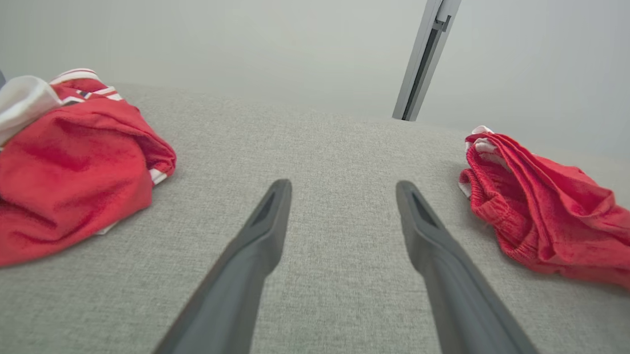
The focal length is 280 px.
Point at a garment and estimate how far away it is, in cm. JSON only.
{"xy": [559, 218], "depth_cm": 20.8}
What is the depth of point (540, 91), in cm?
73.4
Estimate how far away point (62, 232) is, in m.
0.157
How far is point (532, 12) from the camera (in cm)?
62.4
